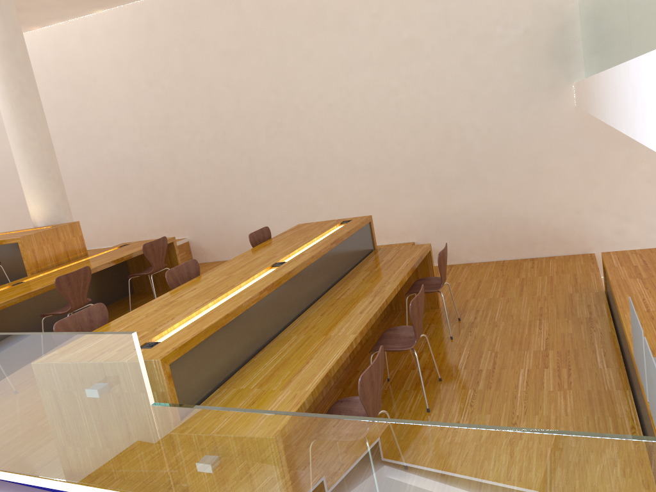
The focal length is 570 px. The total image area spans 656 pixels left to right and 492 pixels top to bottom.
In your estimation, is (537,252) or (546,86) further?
(537,252)

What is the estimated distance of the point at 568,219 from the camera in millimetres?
6034

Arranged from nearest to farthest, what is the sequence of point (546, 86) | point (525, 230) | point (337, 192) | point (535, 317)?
point (535, 317) < point (546, 86) < point (525, 230) < point (337, 192)

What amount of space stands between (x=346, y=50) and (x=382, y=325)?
325 centimetres

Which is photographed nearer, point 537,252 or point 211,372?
point 211,372

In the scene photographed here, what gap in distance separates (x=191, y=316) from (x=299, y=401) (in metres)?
0.87

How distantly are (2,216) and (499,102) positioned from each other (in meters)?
7.68

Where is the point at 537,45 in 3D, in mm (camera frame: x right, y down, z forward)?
(2112, -2028, 5737)

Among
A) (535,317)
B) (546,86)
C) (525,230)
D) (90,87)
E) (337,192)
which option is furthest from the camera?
(90,87)

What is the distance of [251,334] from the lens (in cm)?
317

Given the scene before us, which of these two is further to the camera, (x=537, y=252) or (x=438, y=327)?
(x=537, y=252)

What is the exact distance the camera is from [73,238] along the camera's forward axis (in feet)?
19.9

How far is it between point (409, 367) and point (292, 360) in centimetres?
137

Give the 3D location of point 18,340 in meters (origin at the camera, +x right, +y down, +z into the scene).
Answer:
(-1.44, 0.44, 2.65)

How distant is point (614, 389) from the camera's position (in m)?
3.28

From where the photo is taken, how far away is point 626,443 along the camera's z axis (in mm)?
1566

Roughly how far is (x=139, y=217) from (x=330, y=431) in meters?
6.72

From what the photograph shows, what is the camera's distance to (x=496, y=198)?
20.5 feet

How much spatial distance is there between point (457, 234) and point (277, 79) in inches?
111

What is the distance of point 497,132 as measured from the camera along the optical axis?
6.08m

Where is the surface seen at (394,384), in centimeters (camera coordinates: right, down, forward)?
(45, 94, 386)

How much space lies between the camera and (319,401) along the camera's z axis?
149 inches

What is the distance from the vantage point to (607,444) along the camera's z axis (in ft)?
5.21
